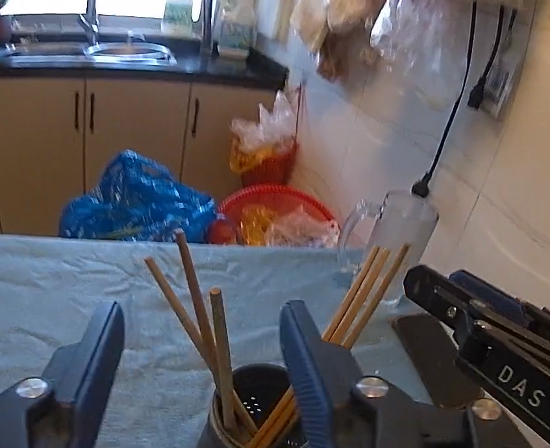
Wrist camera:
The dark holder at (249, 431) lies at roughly 289 mm from the camera.
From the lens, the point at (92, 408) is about 81 mm away.
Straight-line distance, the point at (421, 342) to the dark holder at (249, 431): 304 mm.
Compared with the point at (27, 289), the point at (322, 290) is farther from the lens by 152 mm.
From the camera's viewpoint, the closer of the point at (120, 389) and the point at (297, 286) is the point at (120, 389).
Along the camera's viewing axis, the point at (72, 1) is 1487 mm out.
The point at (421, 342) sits 501 mm from the camera.
